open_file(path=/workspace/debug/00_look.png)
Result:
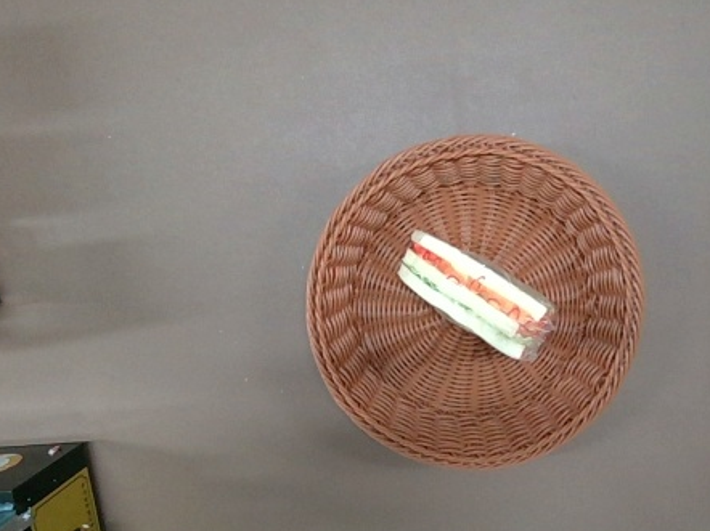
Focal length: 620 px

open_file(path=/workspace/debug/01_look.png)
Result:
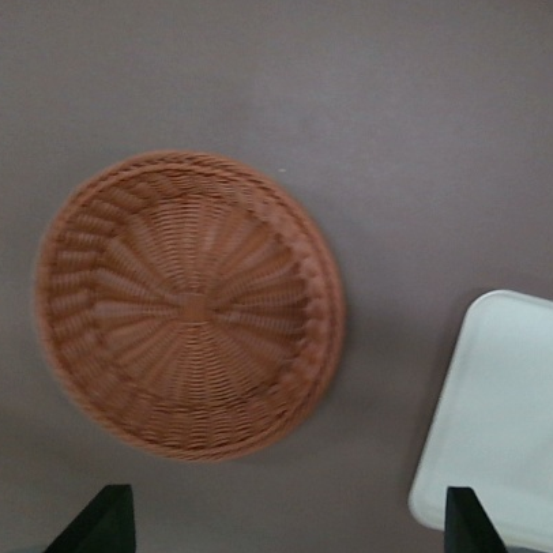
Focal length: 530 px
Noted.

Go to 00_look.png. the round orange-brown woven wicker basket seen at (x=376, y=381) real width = 29.0 cm
